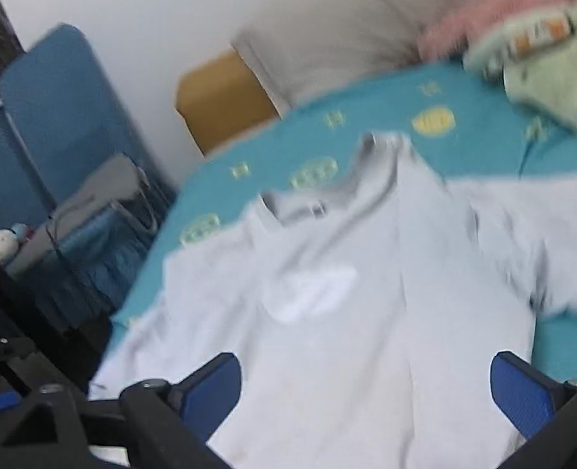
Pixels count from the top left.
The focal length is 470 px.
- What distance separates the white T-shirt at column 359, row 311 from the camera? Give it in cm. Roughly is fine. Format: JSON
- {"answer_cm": 40}
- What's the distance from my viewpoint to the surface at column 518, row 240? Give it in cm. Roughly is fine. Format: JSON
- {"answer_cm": 39}
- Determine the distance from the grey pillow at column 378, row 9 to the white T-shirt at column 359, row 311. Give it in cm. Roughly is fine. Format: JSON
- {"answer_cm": 78}
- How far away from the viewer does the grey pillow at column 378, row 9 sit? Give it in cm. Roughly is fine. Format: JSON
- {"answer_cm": 93}
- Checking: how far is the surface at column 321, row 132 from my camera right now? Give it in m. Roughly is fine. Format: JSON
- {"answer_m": 0.83}
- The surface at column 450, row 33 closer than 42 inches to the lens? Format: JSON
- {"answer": true}
